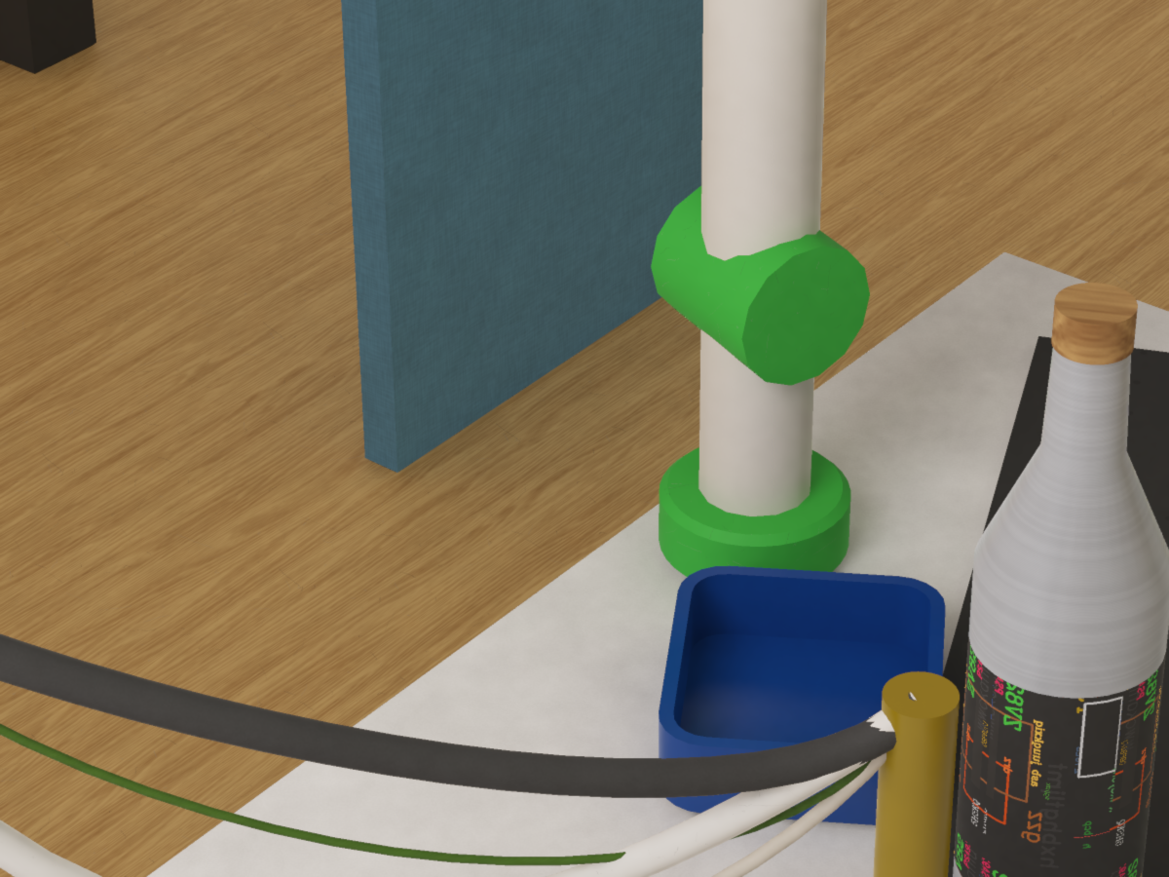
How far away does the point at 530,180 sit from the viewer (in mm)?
3361

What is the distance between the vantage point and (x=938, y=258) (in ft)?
12.144

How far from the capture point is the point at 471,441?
134.00 inches

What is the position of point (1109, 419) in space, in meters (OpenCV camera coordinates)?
(0.192, -0.007, 1.244)

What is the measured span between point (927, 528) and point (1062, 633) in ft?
1.247

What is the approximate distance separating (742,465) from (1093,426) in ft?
1.168

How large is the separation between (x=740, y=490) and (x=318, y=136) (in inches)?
95.26

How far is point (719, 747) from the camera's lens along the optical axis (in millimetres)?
1443

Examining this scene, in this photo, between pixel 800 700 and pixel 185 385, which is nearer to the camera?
pixel 800 700

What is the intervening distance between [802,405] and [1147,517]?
323 mm

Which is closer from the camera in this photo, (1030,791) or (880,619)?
(1030,791)

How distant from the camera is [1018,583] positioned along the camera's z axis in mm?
1271

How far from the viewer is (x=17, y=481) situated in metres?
3.350

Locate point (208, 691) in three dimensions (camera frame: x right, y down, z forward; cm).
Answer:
(-33.9, 22.8, 306.3)

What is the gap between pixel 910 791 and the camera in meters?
1.170

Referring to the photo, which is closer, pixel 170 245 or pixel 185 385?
pixel 185 385

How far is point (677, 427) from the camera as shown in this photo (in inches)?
134.76
